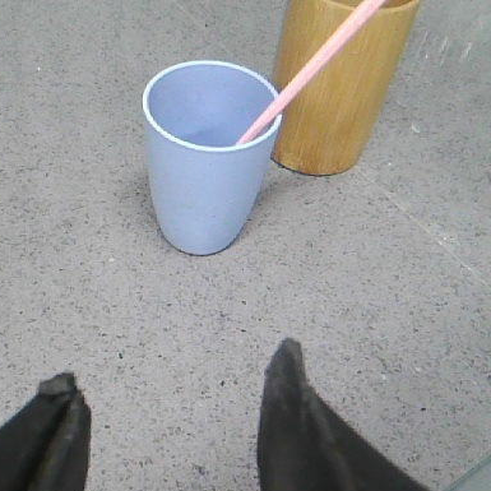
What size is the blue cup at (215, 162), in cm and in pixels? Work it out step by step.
Actual size ≈ 11.6 cm
Opposite edges: (208, 61), (221, 248)
Size in pixels = sqrt((221 - 208)^2 + (248 - 61)^2) = 187 px
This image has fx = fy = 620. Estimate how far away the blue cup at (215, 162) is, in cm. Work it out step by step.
Depth = focal length * actual size / size in pixels = 620 * 11.6 / 187 = 38.5 cm
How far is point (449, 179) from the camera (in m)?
0.479
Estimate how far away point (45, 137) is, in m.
0.484
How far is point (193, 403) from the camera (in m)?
0.356
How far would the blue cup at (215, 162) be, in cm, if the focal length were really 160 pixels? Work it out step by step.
Depth = focal length * actual size / size in pixels = 160 * 11.6 / 187 = 9.9 cm
